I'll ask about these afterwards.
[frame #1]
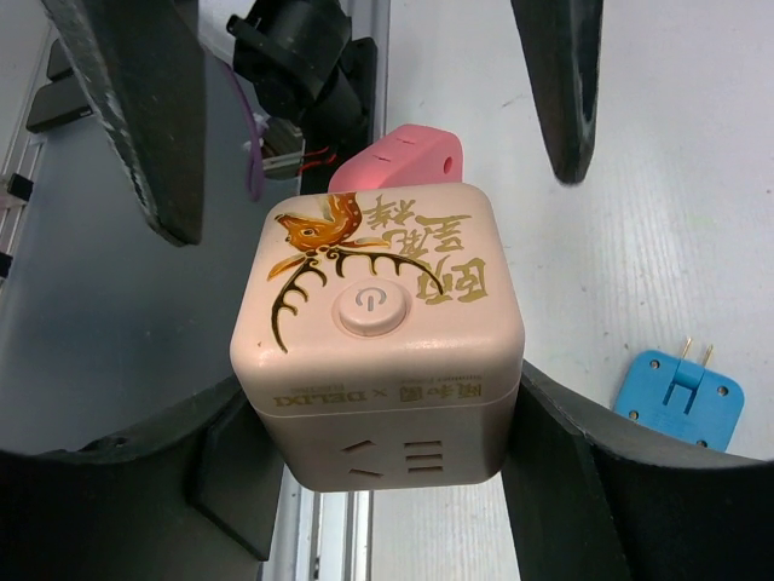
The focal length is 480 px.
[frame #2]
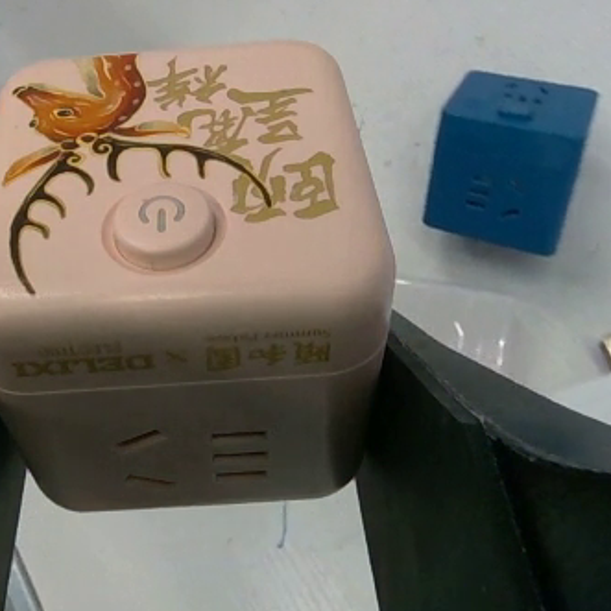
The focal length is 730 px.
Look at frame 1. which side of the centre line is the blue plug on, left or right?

right

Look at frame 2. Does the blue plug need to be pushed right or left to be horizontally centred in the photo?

left

